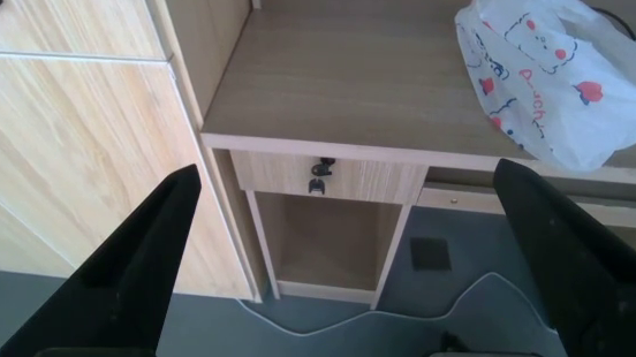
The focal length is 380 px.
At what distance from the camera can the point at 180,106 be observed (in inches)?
16.29

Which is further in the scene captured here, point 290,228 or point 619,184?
point 290,228

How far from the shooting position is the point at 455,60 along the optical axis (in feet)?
1.819

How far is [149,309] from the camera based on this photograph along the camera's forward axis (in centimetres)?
9.1

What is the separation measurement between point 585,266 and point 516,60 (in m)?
0.385

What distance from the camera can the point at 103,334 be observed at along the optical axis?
2.85 inches

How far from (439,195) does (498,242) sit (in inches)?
25.58

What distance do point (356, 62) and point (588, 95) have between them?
11.15 inches

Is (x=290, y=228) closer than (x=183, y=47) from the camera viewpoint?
No

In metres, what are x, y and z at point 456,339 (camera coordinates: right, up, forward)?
(0.331, -0.385, 0.894)

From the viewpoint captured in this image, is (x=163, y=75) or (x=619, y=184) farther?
(x=619, y=184)

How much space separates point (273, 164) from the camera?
487mm

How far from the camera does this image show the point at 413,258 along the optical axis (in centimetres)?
102.1

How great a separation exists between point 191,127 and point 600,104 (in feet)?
1.391

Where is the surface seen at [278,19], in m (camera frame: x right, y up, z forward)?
(-0.065, 0.256, 0.611)

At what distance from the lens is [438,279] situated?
99.0 cm

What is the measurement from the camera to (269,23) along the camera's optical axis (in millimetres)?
603

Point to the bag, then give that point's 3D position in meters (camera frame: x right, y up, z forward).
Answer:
[563, 75], at (0.236, 0.099, 0.369)
